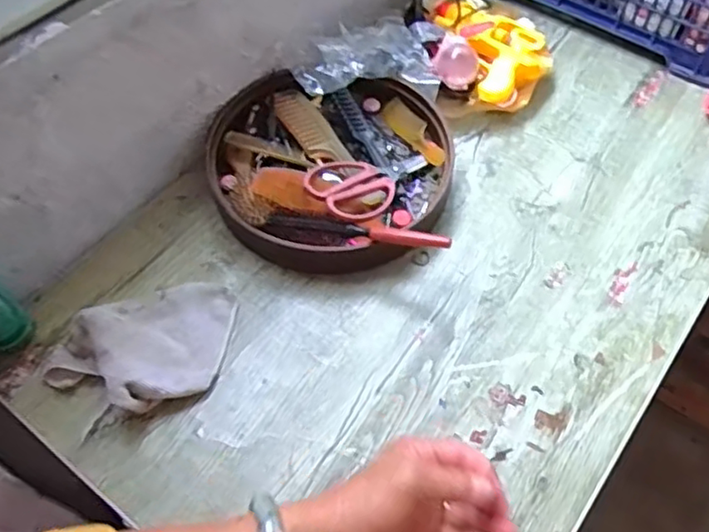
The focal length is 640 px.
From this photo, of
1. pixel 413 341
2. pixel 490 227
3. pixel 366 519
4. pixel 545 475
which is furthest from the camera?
pixel 490 227

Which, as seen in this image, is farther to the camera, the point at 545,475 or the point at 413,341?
the point at 413,341

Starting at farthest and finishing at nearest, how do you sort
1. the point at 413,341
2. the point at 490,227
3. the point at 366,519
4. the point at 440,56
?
1. the point at 440,56
2. the point at 490,227
3. the point at 413,341
4. the point at 366,519

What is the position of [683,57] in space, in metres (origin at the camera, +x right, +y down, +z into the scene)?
(0.483, -0.304, 0.887)

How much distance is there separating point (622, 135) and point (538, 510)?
523mm

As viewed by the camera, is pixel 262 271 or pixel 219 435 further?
pixel 262 271

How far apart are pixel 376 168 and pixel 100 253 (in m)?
0.334

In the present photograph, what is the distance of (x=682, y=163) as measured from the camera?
0.826 metres

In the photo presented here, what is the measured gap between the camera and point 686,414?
1.338 meters

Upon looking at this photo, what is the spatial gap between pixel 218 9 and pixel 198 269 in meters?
0.287

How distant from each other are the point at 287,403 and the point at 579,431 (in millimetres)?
304

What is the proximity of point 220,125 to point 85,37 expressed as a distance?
224 mm

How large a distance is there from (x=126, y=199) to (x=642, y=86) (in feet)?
2.358

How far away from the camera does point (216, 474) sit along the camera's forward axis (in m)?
0.631

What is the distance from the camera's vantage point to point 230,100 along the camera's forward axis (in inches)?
32.26

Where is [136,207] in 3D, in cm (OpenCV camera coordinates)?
(-25.5, -7.1, 79.9)

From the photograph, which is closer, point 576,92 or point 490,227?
point 490,227

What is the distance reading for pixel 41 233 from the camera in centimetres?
70.1

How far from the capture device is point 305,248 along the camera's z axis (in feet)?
2.443

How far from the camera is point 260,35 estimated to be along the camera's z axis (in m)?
0.787

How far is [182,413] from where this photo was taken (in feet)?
2.184

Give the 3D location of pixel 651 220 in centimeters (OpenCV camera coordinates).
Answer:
(38.2, -5.8, 78.3)

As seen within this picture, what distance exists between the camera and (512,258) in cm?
75.8
